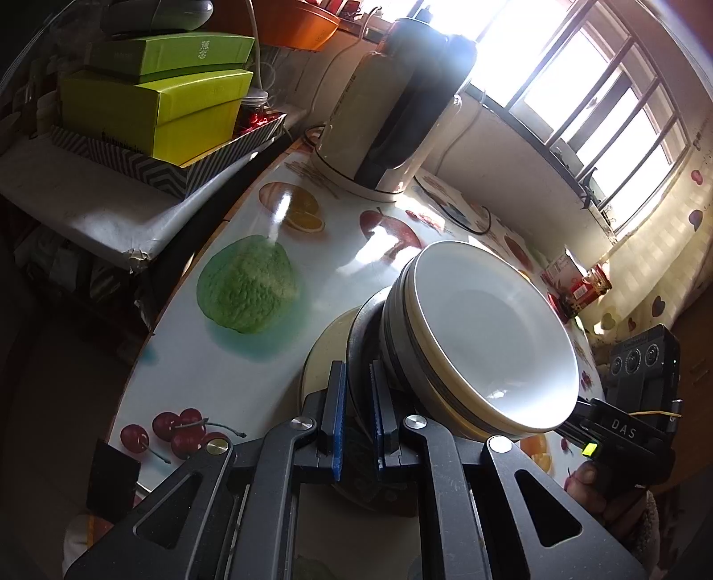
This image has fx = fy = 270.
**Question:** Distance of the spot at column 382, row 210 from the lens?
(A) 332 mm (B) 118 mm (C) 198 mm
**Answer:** A

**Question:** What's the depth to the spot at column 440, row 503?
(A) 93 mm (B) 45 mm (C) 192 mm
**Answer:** B

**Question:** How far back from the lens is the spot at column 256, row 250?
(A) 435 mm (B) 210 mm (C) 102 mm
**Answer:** B

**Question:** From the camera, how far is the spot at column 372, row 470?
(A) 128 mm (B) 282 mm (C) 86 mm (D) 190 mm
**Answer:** A

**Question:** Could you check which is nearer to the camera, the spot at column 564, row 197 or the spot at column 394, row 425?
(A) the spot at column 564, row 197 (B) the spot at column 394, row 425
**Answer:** B

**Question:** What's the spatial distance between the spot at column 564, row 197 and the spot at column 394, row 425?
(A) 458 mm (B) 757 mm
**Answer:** B

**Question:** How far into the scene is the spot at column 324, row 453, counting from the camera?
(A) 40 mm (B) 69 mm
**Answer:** B

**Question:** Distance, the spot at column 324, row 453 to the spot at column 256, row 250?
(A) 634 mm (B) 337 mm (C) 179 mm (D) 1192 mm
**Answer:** C

